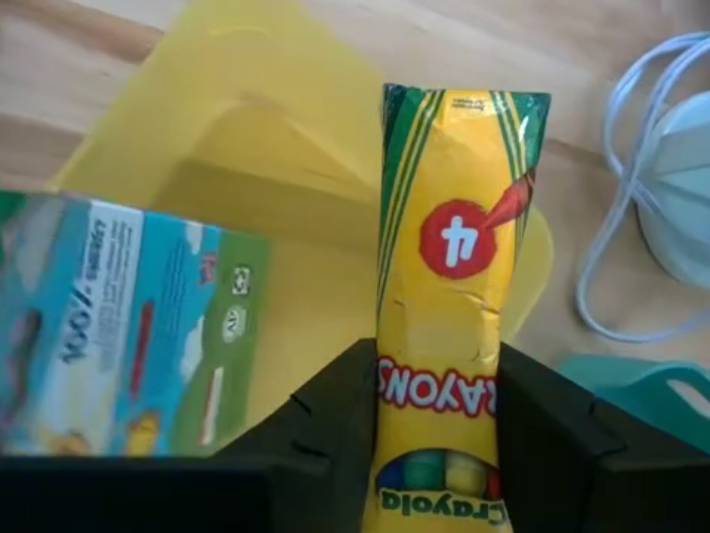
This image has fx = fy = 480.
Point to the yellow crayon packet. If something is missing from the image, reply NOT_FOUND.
(451, 282)
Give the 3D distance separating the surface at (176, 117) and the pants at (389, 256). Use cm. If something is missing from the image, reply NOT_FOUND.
NOT_FOUND
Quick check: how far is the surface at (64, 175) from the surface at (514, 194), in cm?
16.4
